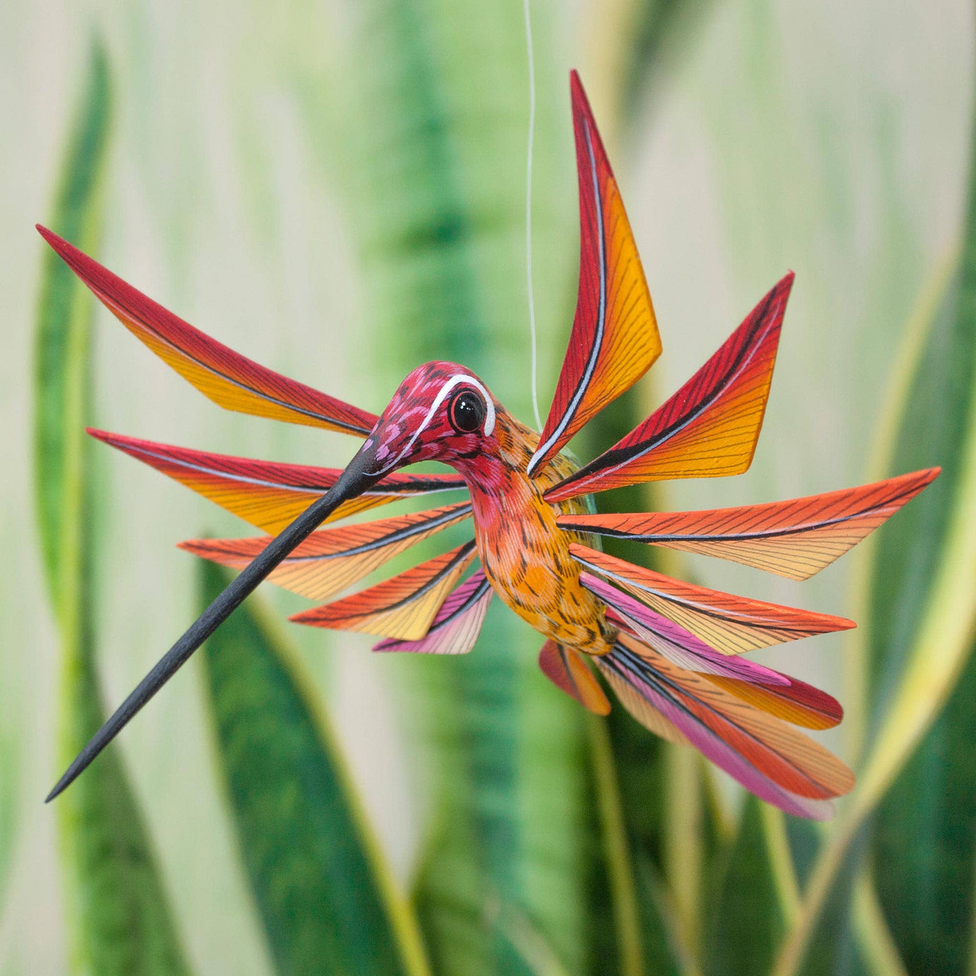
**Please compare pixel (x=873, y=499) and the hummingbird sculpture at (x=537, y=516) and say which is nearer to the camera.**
Pixel (x=873, y=499)

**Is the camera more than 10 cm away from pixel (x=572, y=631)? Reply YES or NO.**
YES

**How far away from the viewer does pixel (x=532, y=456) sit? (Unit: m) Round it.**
0.26 m

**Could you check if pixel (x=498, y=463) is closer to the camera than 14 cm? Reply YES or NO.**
NO

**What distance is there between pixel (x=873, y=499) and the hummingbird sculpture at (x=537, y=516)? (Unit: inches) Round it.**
3 in

